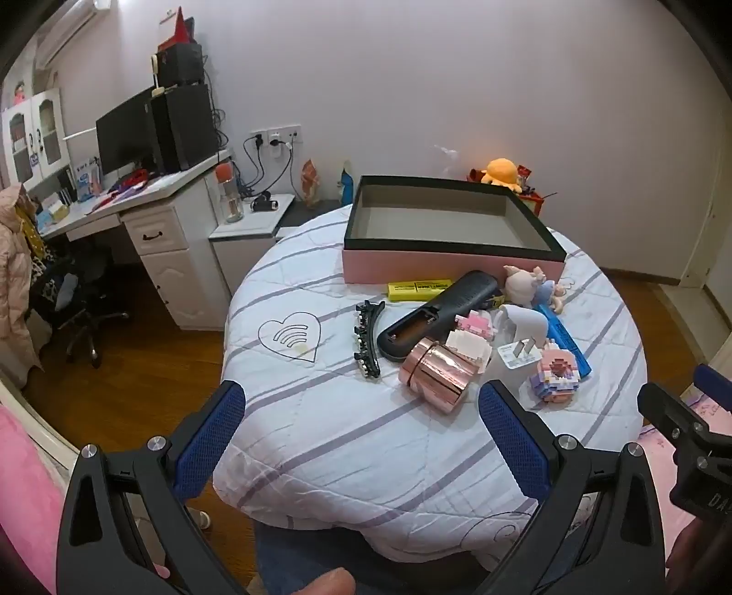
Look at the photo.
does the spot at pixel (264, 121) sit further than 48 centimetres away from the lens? Yes
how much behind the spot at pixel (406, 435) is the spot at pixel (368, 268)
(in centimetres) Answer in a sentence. The gap is 12.6 centimetres.
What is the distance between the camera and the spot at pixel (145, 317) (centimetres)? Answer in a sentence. It's 133.3 centimetres away.
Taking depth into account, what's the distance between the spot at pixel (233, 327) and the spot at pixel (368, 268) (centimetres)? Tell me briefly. 16.9 centimetres
